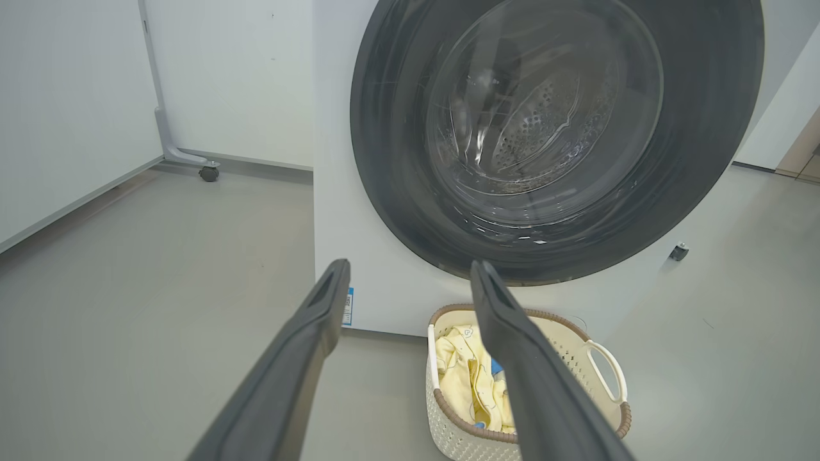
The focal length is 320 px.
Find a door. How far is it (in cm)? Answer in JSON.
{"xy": [384, 161], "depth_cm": 41.2}
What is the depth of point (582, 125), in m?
0.433
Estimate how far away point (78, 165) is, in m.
0.777
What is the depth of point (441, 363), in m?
0.513
